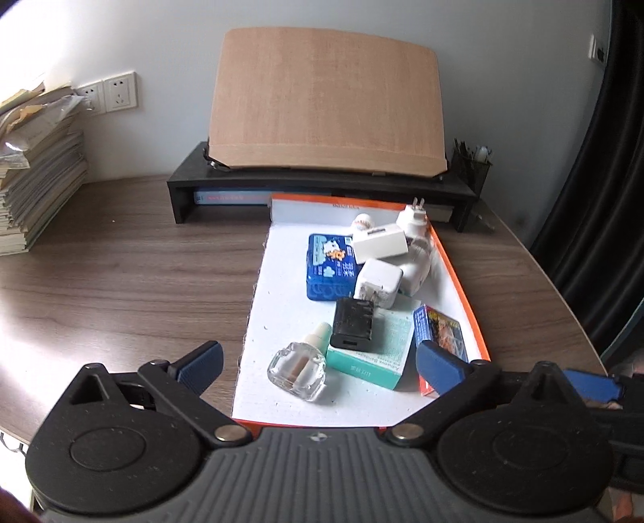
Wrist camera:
Query: Using depth, how far is the point at x=385, y=313 from the point at x=269, y=274?
Result: They're about 15.1 cm apart.
Query: Range to the point at x=464, y=195?
Result: Maybe 43.7 cm.
Query: What is the depth value of the point at x=385, y=313?
Result: The depth is 29.0 cm.
Query: What's the length of the vector from the point at x=191, y=109 to the point at x=464, y=195?
Result: Best guess: 54.1 cm.
Query: Judge whether the point at x=556, y=219 lies more than 100 cm away from the camera.
Result: no
Query: Under 100 cm from the camera, the point at x=514, y=151?
Result: yes
